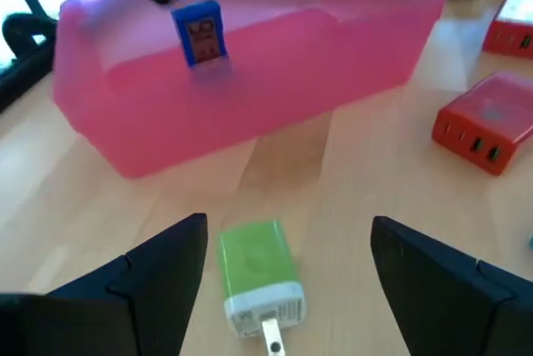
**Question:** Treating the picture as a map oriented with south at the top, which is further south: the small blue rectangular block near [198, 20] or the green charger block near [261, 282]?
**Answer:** The small blue rectangular block.

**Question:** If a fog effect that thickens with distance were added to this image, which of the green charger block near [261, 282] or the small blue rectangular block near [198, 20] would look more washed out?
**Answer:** The small blue rectangular block.

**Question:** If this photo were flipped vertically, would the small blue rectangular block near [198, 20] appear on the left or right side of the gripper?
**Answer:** Left.

